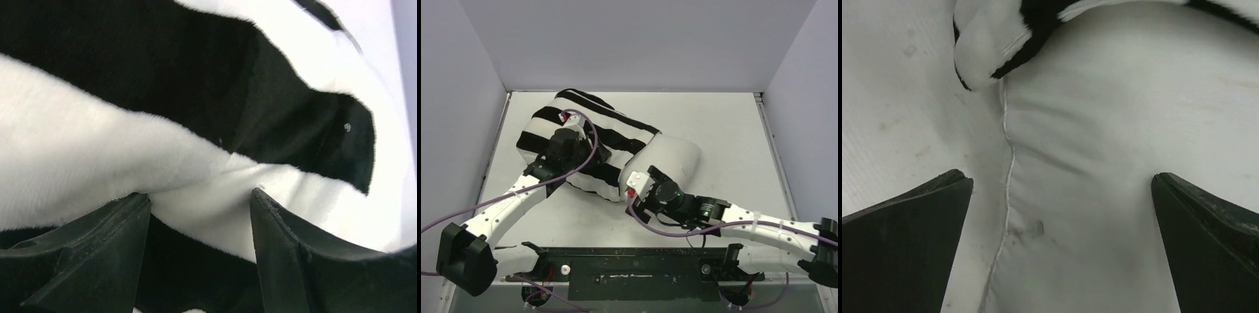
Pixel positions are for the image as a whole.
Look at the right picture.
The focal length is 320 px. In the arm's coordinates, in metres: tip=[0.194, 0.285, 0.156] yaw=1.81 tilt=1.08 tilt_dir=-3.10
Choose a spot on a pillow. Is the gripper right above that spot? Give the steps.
Pillow: pixel (1168, 108)
Going straight down, the gripper lands at: (999, 182)
Error right in the picture ~ 0.045 m
Error up in the picture ~ 0.030 m
Picture right, in the arm's axes = (cos(yaw), sin(yaw)) = (cos(1.81), sin(1.81)) = (-0.237, 0.972)
Picture up, in the arm's axes = (-sin(yaw), cos(yaw)) = (-0.972, -0.237)
Move = error right * picture right + error up * picture up = 0.045 * (-0.237, 0.972) + 0.030 * (-0.972, -0.237) = (-0.040, 0.037) m
New position = tip + move = (0.194, 0.285) + (-0.040, 0.037) = (0.154, 0.322) m
Length of the move = sqrt((-0.040)**2 + 0.037**2) = 0.054 m
Lined up (within 0.02 m)? 0.054 >= 0.02, so no
